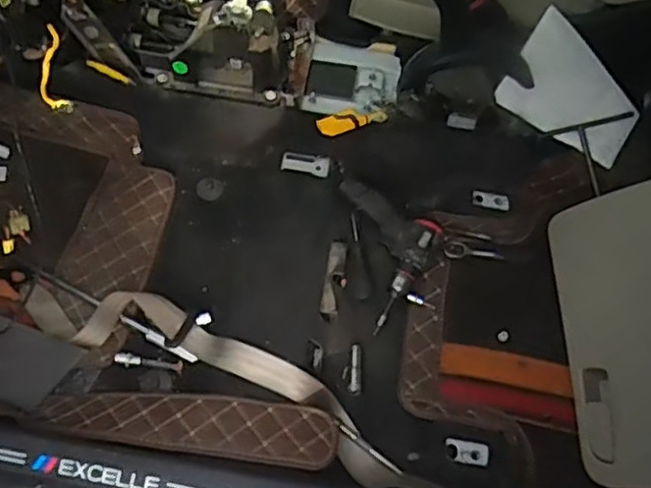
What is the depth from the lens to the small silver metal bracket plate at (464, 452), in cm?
99.3
